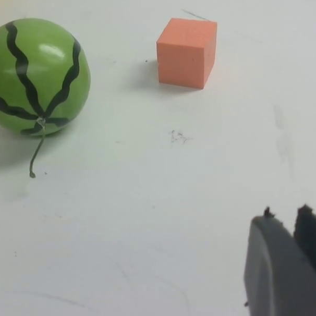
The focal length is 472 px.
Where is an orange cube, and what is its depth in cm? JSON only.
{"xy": [186, 53], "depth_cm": 32.2}
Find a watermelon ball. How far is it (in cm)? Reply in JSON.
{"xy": [32, 77], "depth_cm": 27.6}
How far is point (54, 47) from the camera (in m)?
0.28
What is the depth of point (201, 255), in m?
0.24
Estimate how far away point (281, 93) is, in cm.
31.8
